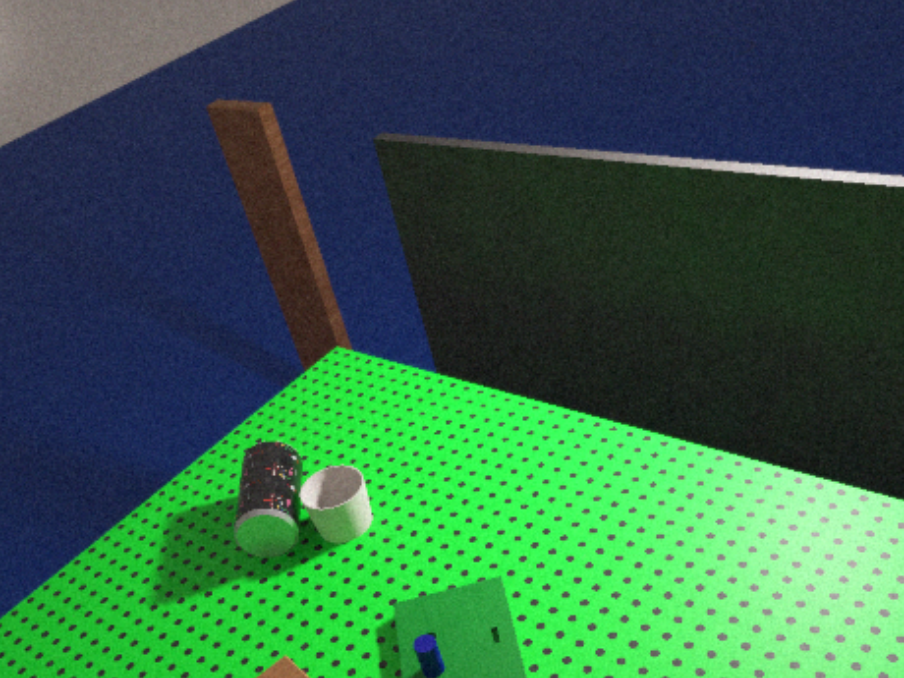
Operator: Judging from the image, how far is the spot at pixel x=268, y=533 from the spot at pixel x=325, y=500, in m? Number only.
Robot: 0.079
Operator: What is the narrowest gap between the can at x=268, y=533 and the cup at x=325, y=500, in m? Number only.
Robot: 0.009
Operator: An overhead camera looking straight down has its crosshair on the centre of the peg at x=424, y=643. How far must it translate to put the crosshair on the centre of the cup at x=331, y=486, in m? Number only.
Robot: 0.244
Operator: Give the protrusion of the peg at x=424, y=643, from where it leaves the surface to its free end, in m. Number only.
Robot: 0.034
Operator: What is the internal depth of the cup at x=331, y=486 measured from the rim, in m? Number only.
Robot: 0.049
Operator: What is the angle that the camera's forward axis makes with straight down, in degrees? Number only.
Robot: 59
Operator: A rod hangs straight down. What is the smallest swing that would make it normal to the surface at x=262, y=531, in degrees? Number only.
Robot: 90
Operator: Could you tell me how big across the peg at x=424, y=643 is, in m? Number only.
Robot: 0.019
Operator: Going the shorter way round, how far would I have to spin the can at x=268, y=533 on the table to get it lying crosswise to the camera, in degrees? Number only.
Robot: 85
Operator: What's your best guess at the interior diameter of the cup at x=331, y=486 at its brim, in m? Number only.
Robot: 0.064
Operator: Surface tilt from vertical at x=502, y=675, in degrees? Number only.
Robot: 90
